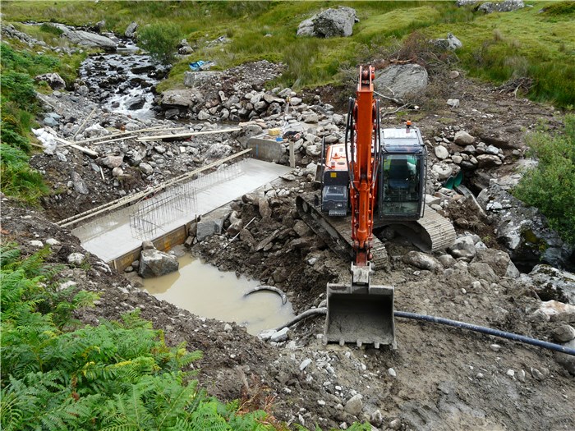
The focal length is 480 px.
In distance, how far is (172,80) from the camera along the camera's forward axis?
2677 centimetres

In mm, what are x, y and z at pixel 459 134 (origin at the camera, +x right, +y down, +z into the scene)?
(5693, -2690, 15883)

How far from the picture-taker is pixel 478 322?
8344 millimetres

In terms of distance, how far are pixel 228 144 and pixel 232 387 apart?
1288 cm

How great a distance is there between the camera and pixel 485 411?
684 centimetres

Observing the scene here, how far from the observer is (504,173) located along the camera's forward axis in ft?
48.1

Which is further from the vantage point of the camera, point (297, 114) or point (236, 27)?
point (236, 27)

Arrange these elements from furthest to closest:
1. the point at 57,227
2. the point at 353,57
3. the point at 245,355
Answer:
the point at 353,57
the point at 57,227
the point at 245,355

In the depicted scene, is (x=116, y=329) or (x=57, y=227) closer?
(x=116, y=329)

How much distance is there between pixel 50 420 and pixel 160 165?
41.6ft

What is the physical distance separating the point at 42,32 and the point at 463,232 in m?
33.1

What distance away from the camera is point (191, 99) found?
2353 centimetres

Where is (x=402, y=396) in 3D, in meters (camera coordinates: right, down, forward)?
(1.69, 2.68, 7.08)

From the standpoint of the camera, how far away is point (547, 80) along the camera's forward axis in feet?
64.0

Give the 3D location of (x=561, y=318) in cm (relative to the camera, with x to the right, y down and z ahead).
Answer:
(476, 178, 834)

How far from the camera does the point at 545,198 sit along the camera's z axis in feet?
37.6

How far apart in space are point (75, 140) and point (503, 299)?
1386cm

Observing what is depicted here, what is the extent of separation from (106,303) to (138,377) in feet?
10.2

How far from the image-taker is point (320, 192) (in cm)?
1150

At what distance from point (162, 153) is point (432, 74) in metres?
12.4

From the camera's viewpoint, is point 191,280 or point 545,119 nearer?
point 191,280

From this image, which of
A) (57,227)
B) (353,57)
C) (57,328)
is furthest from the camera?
(353,57)

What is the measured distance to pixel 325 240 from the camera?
11.1m
